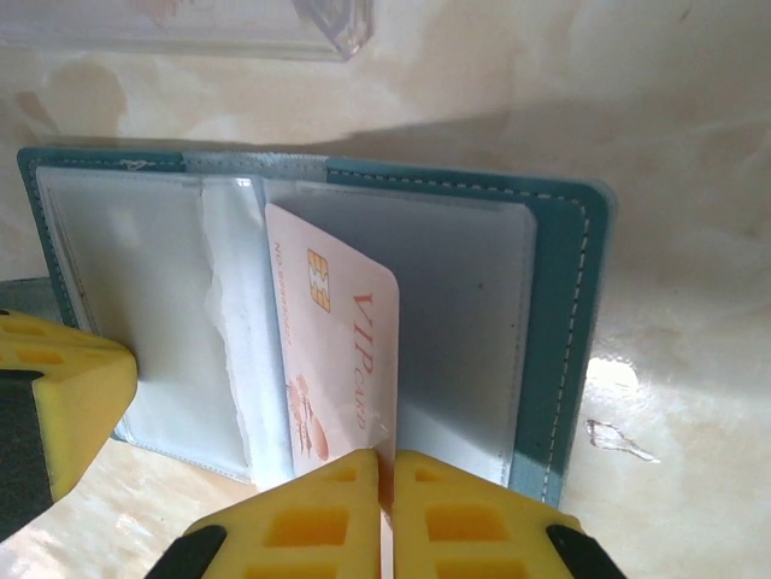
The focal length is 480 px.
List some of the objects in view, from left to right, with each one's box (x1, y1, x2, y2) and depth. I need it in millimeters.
1. clear plastic box: [0, 0, 372, 60]; 99 mm
2. teal card holder: [18, 148, 614, 504]; 89 mm

